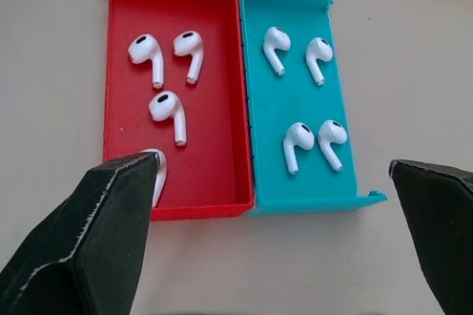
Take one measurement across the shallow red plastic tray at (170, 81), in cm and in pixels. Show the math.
True size ≈ 7.8 cm
Endpoints: (106, 85), (244, 77)
Apparent size = √((244 - 106)² + (85 - 77)²) = 138 px
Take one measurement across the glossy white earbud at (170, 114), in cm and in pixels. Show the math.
True size ≈ 2.4 cm
Endpoints: (154, 97), (185, 129)
Apparent size = √((185 - 154)² + (129 - 97)²) = 45 px
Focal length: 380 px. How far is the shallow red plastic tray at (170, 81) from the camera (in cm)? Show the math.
Distance = focal length · true size / apparent size = 380 · 7.8 / 138 = 21.5 cm
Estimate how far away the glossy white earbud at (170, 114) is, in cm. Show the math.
Distance = focal length · true size / apparent size = 380 · 2.4 / 45 = 20.3 cm
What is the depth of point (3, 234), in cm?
18.1
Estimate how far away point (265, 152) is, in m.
0.224
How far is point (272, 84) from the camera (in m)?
0.240
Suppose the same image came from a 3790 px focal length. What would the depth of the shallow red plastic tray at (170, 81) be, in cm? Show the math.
Distance = focal length · true size / apparent size = 3790 · 7.8 / 138 = 214.2 cm
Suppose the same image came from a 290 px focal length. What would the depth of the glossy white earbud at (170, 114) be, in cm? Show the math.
Distance = focal length · true size / apparent size = 290 · 2.4 / 45 = 15.5 cm
